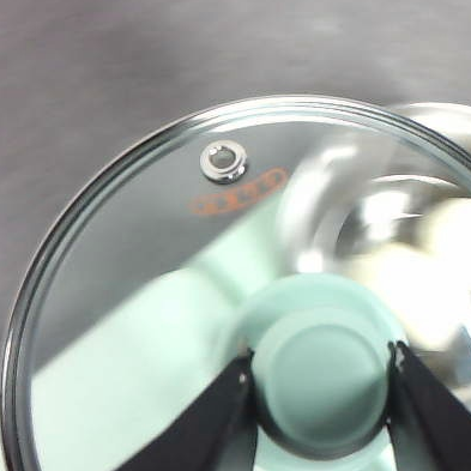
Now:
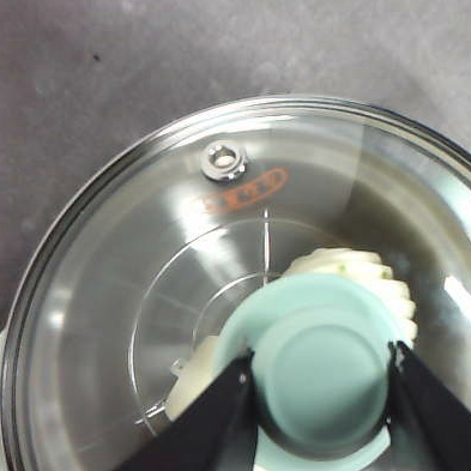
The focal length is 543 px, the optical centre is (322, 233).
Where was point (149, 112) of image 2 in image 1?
hidden
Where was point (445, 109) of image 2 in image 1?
out of view
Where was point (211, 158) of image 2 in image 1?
moved
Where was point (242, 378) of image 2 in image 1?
on the gripper
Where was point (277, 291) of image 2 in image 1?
moved
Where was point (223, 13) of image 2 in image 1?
[384, 36]
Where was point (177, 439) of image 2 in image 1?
on the gripper
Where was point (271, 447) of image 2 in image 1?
moved
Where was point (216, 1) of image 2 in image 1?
[380, 27]
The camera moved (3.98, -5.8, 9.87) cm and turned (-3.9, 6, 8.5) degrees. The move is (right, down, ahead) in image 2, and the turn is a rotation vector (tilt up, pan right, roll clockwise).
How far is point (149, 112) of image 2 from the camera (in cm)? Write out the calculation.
In image 1: hidden, so can't triangulate
Depth ≈ 32.3 cm
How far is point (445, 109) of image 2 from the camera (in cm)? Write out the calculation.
In image 1: out of view, so can't triangulate
Depth ≈ 35.5 cm
